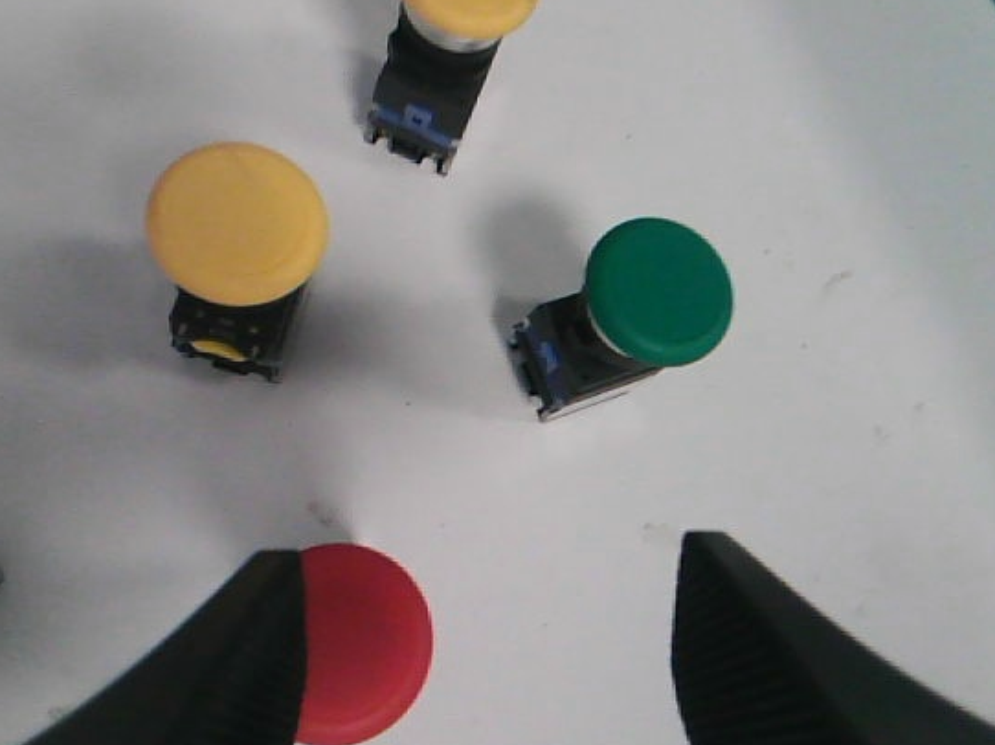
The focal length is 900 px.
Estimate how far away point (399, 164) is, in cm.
30.1
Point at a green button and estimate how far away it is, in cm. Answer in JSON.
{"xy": [659, 294], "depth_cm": 22.1}
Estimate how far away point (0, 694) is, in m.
0.24
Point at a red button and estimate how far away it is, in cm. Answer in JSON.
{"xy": [362, 646], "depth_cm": 19.7}
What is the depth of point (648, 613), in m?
0.28
